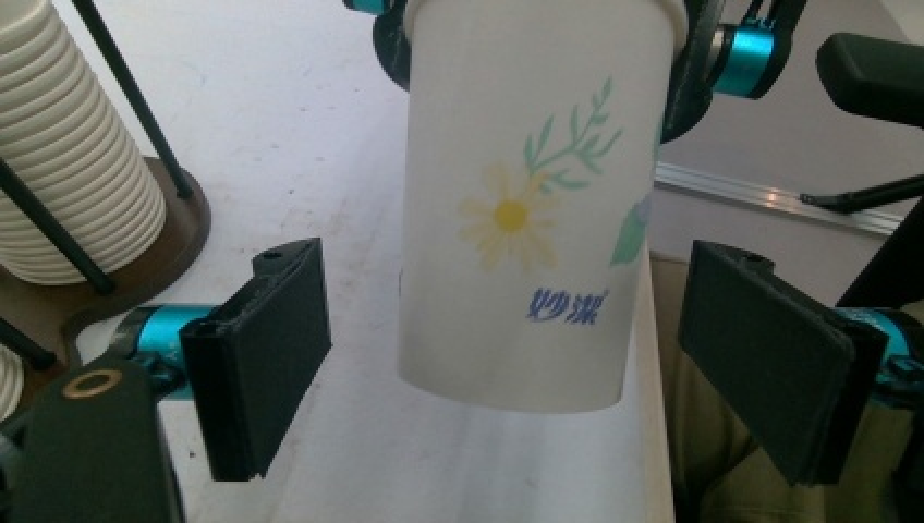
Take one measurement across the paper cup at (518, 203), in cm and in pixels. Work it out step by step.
Physical span ≈ 5.2 cm
Opposite edges: (407, 202), (649, 206)
Span in the image = √((649 - 407)² + (206 - 202)²) = 242 px
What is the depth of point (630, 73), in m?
0.091
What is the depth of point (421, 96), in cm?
10.0
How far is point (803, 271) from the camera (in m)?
1.135
